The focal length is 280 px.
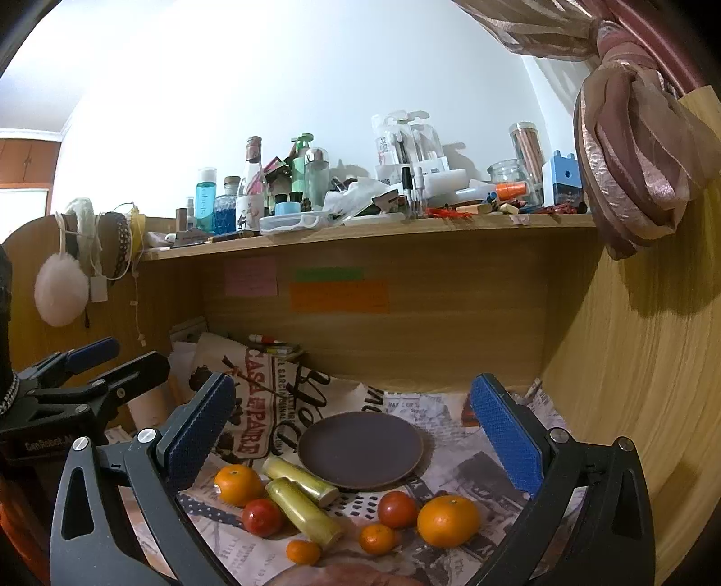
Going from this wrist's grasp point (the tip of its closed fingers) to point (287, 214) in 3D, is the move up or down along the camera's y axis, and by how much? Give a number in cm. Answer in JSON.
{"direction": "up", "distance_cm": 14.3}

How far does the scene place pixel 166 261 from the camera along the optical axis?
0.516 m

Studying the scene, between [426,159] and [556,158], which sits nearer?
[556,158]

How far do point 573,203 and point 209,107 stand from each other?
897mm

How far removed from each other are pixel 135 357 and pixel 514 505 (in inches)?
26.60

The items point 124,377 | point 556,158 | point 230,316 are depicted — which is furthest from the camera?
point 230,316

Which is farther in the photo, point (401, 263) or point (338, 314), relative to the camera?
point (338, 314)

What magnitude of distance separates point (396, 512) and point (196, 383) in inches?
17.65

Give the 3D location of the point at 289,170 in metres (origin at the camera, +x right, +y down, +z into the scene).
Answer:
(-0.125, -0.245, 0.484)

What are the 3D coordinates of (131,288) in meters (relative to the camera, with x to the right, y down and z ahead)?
(-0.438, -0.019, 0.418)

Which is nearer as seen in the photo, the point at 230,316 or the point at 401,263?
the point at 401,263

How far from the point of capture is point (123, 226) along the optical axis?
1.206ft

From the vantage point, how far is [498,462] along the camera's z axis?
0.320 metres

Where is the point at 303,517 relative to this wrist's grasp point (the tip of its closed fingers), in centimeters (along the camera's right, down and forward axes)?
(-5.6, 20.0, 9.7)

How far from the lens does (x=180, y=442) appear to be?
6.2 centimetres

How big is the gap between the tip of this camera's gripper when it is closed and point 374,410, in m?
0.435

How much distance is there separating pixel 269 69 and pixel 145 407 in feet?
2.768

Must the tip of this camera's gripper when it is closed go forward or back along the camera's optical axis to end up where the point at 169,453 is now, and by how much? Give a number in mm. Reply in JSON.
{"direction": "back", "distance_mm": 73}

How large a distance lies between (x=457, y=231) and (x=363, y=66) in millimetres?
504

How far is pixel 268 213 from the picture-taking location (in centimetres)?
39.2

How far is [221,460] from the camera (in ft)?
1.157

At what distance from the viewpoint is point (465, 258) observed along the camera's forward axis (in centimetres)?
48.2

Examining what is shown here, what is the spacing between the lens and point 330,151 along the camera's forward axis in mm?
529

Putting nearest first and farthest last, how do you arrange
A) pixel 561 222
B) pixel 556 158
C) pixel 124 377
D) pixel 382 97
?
1. pixel 124 377
2. pixel 561 222
3. pixel 556 158
4. pixel 382 97

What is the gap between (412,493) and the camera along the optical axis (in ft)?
0.965

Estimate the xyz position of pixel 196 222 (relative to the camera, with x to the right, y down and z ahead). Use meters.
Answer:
(-0.310, -0.149, 0.471)

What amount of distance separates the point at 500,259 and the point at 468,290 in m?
0.087
